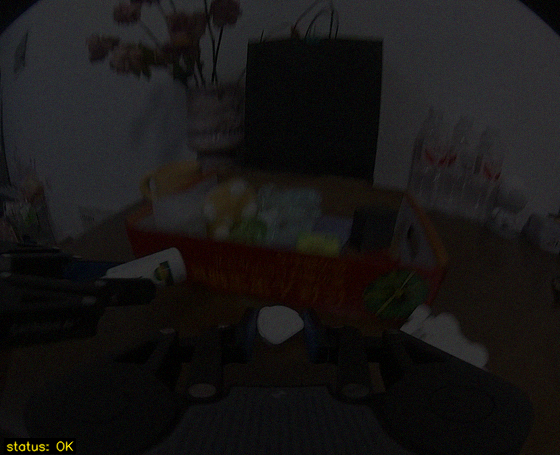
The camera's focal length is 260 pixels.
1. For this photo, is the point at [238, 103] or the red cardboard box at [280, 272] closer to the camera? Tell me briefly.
The red cardboard box at [280, 272] is closer to the camera.
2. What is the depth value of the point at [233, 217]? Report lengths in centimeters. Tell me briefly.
Its depth is about 33 centimetres.
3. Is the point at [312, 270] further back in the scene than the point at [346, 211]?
no
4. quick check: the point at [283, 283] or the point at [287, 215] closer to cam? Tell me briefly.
Going with the point at [283, 283].
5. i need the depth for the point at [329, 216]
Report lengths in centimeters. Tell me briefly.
About 41 centimetres.
